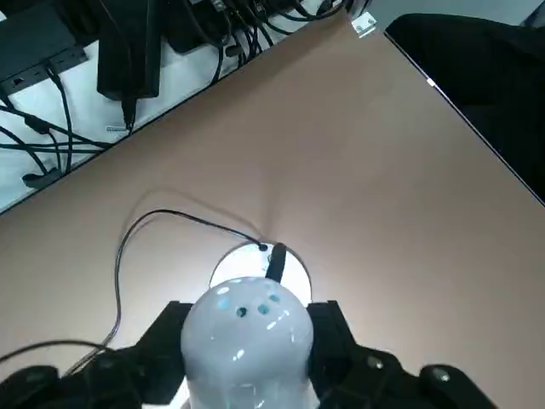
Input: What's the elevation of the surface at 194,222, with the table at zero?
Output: It's 0 mm up.
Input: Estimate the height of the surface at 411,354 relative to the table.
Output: Its height is 0 mm.
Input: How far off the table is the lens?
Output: It's 475 mm up.
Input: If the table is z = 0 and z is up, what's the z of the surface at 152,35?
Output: Its height is 57 mm.
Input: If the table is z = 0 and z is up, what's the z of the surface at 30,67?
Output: It's 23 mm up.
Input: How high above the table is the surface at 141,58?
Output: Its height is 53 mm.
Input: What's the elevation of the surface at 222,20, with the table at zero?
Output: It's 41 mm up.
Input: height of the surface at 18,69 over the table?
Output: Its height is 26 mm.
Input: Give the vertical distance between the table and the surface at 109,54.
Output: Its height is 39 mm.
